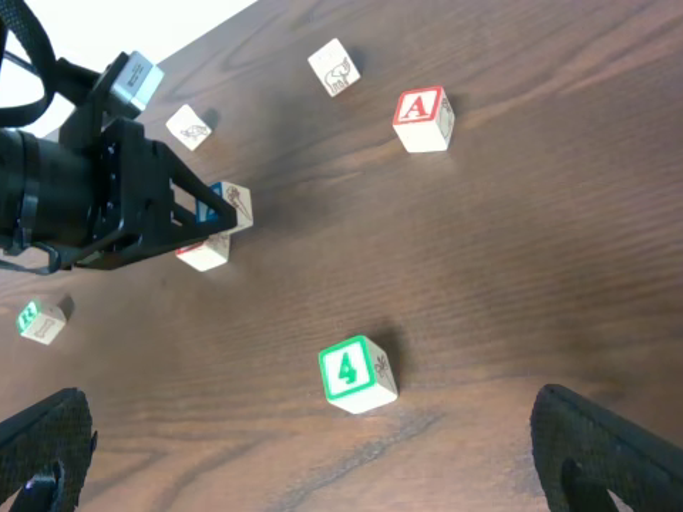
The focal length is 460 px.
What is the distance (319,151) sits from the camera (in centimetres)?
38.2

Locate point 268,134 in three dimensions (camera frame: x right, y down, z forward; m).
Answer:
(-0.069, -0.113, 0.425)

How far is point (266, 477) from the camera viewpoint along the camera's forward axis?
271 mm

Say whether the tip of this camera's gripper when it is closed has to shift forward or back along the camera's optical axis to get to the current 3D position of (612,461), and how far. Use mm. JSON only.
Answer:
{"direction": "back", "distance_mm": 22}

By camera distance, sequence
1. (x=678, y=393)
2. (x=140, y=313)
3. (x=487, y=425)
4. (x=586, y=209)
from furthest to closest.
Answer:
(x=140, y=313), (x=586, y=209), (x=487, y=425), (x=678, y=393)

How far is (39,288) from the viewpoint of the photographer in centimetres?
49.7

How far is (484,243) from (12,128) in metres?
0.260

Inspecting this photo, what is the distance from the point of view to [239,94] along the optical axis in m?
0.482

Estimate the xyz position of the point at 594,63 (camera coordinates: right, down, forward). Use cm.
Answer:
(15.7, -12.1, 29.9)

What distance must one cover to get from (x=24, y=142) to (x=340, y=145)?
0.739 feet

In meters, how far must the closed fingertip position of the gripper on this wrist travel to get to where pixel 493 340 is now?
0.178

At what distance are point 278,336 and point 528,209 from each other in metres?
0.176

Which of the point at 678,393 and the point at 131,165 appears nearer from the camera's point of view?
the point at 678,393

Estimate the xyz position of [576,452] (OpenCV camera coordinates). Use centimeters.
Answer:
(3.9, 3.3, 8.1)

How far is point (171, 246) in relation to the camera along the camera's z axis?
0.260m

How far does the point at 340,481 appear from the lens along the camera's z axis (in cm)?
25.0

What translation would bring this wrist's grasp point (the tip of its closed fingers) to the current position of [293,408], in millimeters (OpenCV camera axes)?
(-22, 60, 189)

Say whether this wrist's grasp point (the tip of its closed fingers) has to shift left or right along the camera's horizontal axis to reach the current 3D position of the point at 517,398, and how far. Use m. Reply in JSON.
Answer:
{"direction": "right", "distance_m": 0.093}

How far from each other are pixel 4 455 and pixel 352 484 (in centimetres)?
21.0

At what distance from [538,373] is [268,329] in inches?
6.76

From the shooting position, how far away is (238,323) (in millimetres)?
336

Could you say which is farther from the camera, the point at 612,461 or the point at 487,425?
the point at 487,425

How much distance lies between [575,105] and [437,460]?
22.3 centimetres

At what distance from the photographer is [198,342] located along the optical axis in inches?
13.64

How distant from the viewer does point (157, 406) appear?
0.336 meters

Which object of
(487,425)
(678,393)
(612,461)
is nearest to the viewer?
(612,461)

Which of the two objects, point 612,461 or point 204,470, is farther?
point 204,470
